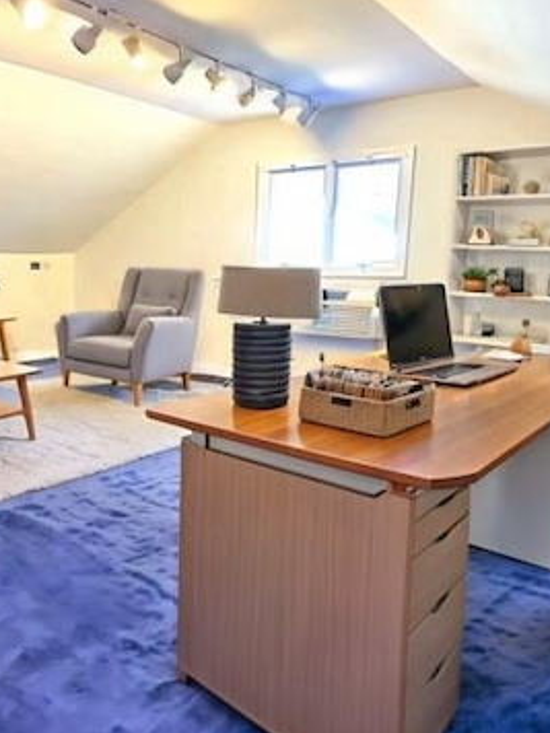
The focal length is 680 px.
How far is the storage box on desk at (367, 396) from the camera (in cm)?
169.5
